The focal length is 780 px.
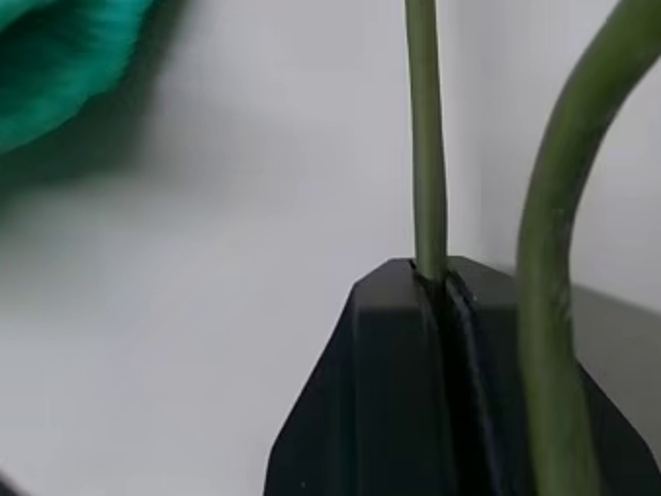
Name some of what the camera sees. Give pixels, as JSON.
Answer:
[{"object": "wire", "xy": [415, 34]}]

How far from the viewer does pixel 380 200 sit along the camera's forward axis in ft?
0.359

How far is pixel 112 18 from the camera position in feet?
0.409

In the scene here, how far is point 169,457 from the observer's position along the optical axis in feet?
0.405

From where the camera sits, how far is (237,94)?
4.84 inches

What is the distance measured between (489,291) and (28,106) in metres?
0.077

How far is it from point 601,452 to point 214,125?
0.081 m

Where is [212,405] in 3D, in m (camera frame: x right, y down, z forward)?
(-0.018, 0.024, 0.121)

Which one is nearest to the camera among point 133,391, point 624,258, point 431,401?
point 431,401

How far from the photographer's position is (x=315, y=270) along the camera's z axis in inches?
4.51

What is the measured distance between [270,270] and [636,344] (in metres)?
0.053

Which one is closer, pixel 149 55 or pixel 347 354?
pixel 347 354

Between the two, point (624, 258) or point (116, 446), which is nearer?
point (624, 258)

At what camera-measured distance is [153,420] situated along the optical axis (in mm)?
125

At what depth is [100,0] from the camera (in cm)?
12.5

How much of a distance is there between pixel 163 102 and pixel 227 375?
4.6cm

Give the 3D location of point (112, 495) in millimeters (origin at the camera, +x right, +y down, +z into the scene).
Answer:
(-35, 40, 127)

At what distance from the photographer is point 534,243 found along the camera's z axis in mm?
61
